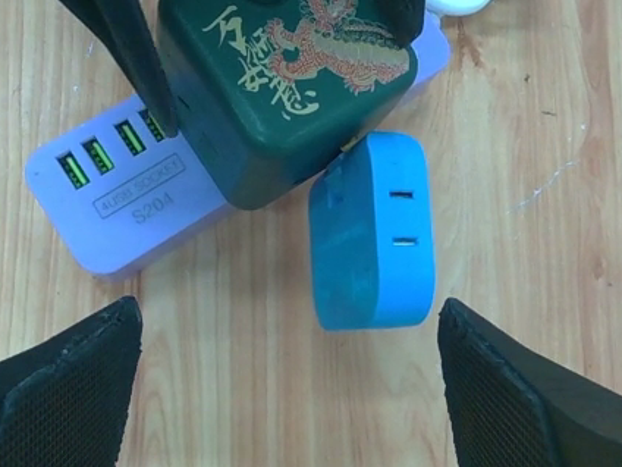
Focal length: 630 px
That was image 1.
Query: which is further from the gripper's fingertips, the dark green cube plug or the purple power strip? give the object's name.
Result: the purple power strip
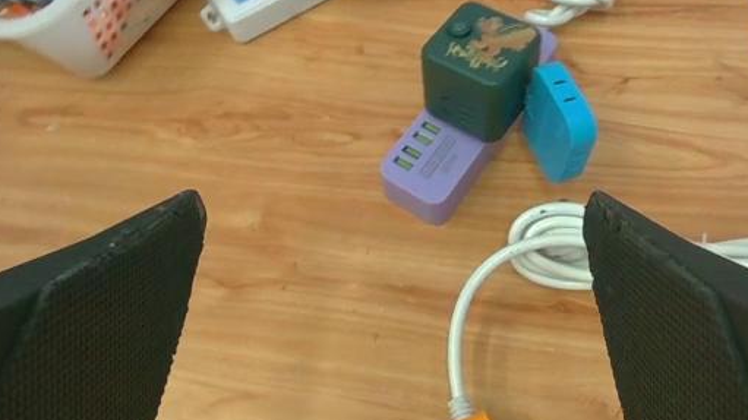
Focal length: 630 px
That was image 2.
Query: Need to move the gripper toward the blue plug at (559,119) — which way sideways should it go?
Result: right
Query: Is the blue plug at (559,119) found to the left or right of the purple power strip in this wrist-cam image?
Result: right
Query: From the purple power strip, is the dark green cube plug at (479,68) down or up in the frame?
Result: up
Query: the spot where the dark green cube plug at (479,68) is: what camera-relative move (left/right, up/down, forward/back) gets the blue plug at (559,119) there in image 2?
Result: left by 4.4 cm; up by 2.9 cm; forward by 1.0 cm
